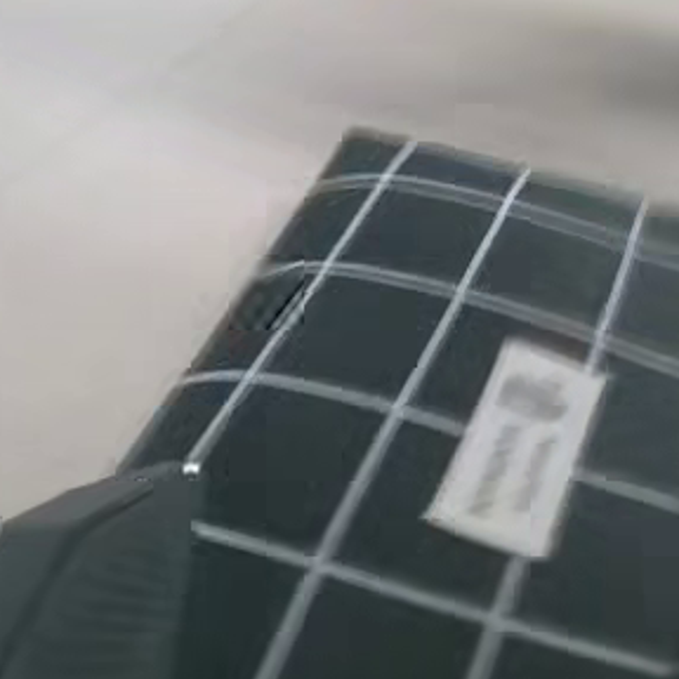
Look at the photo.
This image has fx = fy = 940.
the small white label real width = 1.0 inches
